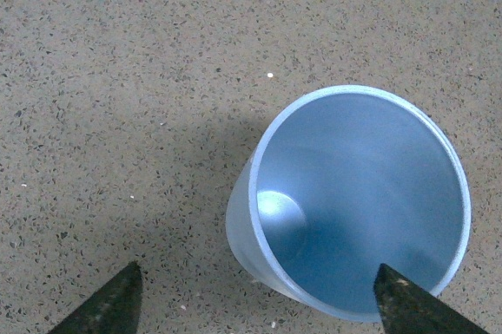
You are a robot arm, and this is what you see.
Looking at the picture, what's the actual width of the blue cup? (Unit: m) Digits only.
0.077

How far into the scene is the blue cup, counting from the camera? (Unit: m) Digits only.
0.166

